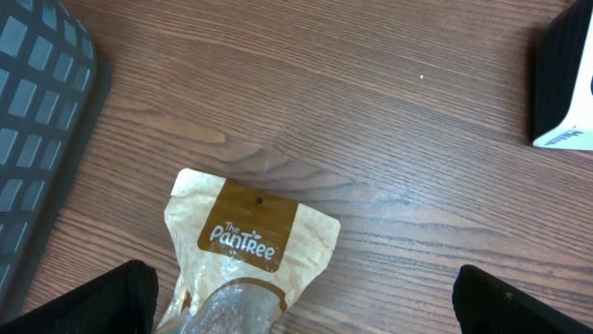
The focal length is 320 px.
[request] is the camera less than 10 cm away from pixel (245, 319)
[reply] Nope
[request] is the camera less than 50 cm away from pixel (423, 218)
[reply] Yep
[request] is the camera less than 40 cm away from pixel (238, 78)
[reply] Yep
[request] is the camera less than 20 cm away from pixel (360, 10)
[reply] Nope
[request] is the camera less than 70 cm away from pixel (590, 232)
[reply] Yep
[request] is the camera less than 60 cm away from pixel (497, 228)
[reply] Yep
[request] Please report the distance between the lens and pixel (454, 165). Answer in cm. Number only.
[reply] 29.3
